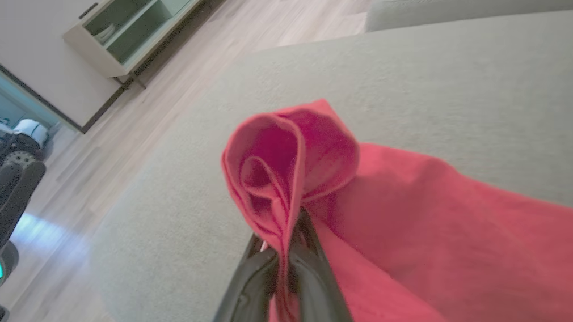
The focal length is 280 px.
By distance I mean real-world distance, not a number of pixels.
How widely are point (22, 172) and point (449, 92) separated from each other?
331 mm

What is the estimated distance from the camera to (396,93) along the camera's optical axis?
297mm

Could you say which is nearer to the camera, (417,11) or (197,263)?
(197,263)

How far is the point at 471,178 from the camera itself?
0.651ft

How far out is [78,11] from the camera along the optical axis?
2.138m

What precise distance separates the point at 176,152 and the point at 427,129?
371mm

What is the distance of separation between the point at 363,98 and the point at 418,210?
0.178m

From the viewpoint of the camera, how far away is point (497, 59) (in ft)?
0.876

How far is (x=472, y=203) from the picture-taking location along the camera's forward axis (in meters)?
0.164

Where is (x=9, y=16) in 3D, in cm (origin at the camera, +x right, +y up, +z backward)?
(-186.8, 98.3, -187.5)

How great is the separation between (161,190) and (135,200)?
67 mm

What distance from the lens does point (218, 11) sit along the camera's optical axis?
2.502 meters

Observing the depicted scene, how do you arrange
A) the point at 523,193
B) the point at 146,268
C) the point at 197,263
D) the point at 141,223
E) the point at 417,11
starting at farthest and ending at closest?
the point at 417,11 → the point at 141,223 → the point at 146,268 → the point at 197,263 → the point at 523,193

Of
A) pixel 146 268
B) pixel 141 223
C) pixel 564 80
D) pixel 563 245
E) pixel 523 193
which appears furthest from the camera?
pixel 141 223

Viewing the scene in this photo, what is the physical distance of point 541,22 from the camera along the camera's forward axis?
279 millimetres

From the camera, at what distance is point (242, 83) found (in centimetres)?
50.7

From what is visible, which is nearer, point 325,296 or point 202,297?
point 325,296

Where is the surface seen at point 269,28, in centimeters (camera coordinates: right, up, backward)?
(-10.2, 77.0, -171.9)

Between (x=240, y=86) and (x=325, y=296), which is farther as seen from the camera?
(x=240, y=86)

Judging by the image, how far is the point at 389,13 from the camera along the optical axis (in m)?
0.534

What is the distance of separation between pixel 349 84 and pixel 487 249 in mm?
245

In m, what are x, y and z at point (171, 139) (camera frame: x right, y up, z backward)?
(-0.207, 0.039, -0.507)

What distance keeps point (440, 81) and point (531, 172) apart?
0.418 ft
